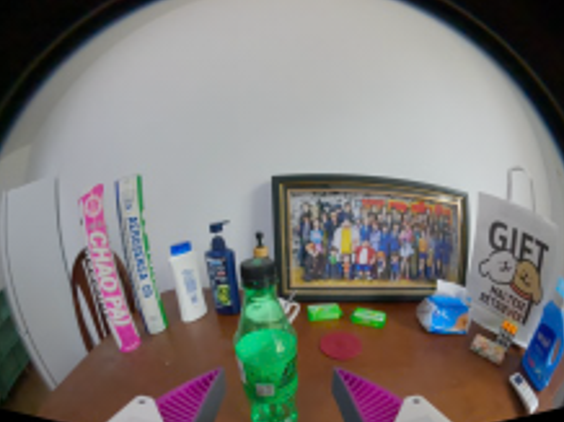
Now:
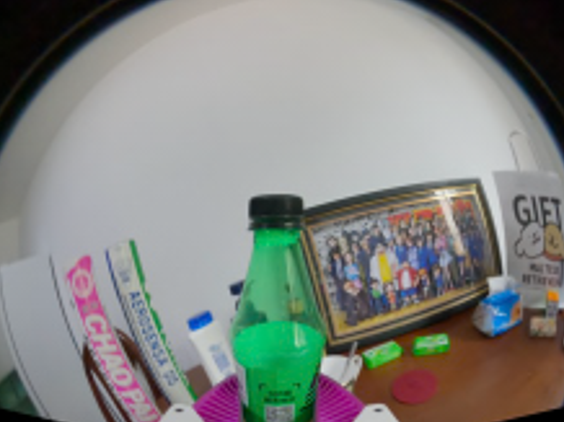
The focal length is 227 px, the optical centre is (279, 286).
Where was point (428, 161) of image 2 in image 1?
[421, 162]
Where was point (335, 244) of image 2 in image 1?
[307, 209]
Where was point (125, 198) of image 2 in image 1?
[139, 134]
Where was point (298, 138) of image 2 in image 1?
[304, 112]
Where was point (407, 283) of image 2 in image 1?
[363, 259]
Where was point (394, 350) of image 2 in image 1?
[334, 312]
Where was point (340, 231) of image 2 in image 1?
[315, 200]
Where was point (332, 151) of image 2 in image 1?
[330, 130]
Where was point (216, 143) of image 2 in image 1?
[230, 101]
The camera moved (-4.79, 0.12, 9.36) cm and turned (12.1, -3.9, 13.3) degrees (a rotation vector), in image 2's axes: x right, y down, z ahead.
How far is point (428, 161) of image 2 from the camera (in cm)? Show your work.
Same point in image 1: (421, 162)
Lens distortion: too large to triangulate
Estimated depth ≈ 48.7 cm
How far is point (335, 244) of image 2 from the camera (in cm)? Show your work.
Same point in image 1: (307, 209)
Lens distortion: small
Corrected for the turn = (307, 209) rotated by (-12.1, 3.9, -13.3) degrees = (309, 253)
Shift in x = 309 - 335 = -26 px
Pixels from centre = 309 - 279 = 30 px
Depth = (focal length × move right - pixels from centre × move ahead) / shift = (227 × (-4.79) - 30 × 9.36) / (-26) = (-1087.33 - 280.8) / (-26) = -1368.13 / (-26) = 52.6 cm
